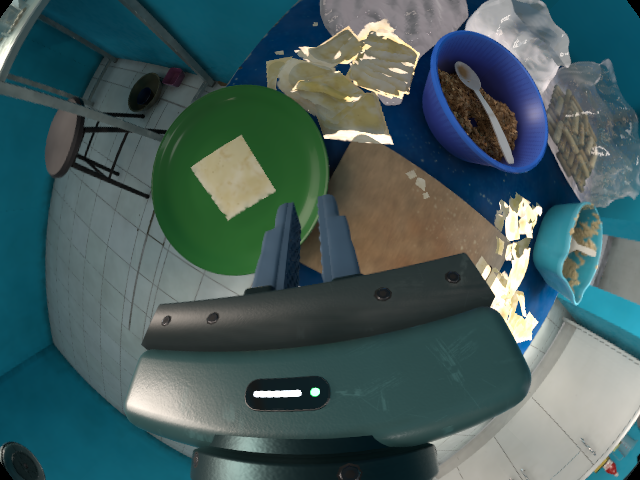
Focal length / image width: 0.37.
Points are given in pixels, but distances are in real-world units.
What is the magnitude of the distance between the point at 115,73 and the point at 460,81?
1.62m

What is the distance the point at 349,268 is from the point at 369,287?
0.03 metres

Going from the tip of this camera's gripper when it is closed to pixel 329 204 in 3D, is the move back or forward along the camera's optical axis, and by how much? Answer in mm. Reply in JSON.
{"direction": "back", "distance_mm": 20}

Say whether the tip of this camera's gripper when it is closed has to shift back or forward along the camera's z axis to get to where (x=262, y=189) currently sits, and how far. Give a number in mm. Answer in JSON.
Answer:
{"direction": "forward", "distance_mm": 75}

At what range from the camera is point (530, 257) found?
0.791ft

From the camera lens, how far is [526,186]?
8.93 inches

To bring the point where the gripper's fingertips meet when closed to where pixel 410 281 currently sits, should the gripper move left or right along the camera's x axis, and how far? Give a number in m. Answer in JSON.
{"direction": "right", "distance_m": 0.032}

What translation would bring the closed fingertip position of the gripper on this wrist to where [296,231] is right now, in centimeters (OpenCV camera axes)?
(-0.7, 1.3, -1.4)

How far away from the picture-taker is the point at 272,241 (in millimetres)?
113

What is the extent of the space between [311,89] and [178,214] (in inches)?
7.74

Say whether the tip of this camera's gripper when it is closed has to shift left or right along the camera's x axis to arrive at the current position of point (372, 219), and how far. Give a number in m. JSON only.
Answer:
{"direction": "right", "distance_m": 0.059}

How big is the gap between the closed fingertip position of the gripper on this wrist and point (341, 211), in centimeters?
8.2

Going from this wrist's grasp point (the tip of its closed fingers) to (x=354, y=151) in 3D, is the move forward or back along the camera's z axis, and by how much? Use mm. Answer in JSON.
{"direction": "forward", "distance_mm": 67}

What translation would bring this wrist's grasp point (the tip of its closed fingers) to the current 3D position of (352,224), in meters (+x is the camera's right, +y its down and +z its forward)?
(0.039, 0.003, 0.078)

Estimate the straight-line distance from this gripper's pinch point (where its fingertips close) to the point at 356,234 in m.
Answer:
0.09

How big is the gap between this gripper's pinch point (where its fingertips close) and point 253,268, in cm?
10.5

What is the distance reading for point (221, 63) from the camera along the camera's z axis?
562 millimetres

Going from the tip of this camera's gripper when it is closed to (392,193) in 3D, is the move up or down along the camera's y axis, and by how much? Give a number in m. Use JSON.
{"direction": "up", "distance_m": 0.028}

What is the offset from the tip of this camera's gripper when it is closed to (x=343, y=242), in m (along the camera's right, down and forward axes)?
(0.017, 0.019, -0.050)

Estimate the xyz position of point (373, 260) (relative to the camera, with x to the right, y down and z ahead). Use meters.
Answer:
(0.054, 0.021, 0.234)
